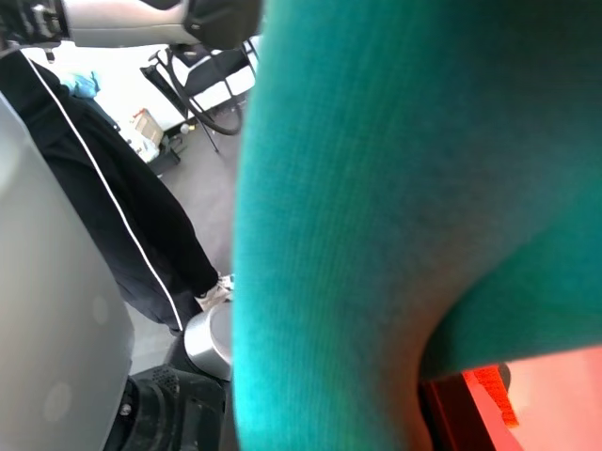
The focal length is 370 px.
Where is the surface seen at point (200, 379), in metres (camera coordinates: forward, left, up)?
(0.346, 0.090, -0.145)

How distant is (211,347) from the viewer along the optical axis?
1.282ft

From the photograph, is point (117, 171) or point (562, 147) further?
point (117, 171)

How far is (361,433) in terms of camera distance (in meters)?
0.05

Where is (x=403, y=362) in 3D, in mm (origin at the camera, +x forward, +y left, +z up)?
(57, -16, -21)

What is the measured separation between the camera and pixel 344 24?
3.9cm

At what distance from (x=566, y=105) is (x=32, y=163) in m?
0.24

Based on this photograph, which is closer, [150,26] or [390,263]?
[390,263]

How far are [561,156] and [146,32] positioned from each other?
0.31m

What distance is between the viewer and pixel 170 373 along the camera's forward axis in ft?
1.08

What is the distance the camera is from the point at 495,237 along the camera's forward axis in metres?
0.05

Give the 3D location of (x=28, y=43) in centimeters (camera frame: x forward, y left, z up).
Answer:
(25.9, 19.0, 12.9)

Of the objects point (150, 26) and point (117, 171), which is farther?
point (117, 171)

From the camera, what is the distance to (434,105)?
0.04 m

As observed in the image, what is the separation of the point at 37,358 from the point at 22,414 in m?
0.02

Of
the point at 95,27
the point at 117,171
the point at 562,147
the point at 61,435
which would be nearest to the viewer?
the point at 562,147

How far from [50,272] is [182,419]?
170 mm

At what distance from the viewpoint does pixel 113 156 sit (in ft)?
2.68

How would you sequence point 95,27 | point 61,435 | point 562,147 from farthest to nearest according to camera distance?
point 95,27
point 61,435
point 562,147

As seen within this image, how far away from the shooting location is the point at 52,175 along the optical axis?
0.720 feet

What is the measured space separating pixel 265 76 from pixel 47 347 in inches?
7.86

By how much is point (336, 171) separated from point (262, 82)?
0.01 metres

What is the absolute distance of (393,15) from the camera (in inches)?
1.50
